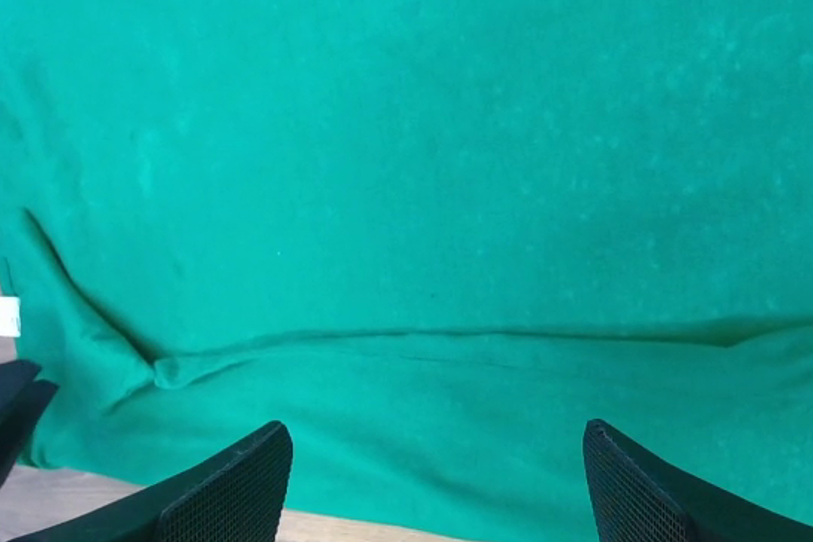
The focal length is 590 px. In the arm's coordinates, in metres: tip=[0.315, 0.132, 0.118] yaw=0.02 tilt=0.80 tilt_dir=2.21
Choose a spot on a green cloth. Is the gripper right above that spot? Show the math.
Green cloth: pixel (431, 233)
Going straight down, the gripper lands at: (571, 351)
Error right in the image: about -0.064 m
Error up in the image: about 0.046 m
Image right, in the arm's axes = (cos(yaw), sin(yaw)) = (cos(0.02), sin(0.02)) = (1.000, 0.020)
Image up, in the arm's axes = (-sin(yaw), cos(yaw)) = (-0.020, 1.000)
Move = error right * image right + error up * image up = -0.064 * (1.000, 0.020) + 0.046 * (-0.020, 1.000) = (-0.065, 0.045) m
Goal = tip + move = (0.315, 0.132) + (-0.065, 0.045) = (0.250, 0.177) m
Length of the move = sqrt((-0.065)^2 + 0.045^2) = 0.079 m
Lined up (within 0.02 m)? 0.079 >= 0.02, so no
